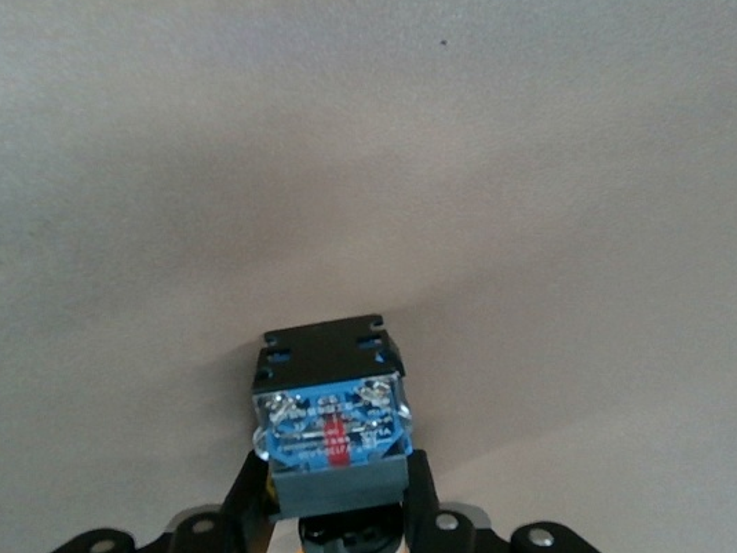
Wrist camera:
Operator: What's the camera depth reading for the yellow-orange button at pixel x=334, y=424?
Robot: 0.124m
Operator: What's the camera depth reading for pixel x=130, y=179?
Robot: 0.120m
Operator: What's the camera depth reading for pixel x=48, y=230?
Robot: 0.121m
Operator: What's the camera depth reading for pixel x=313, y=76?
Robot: 0.118m
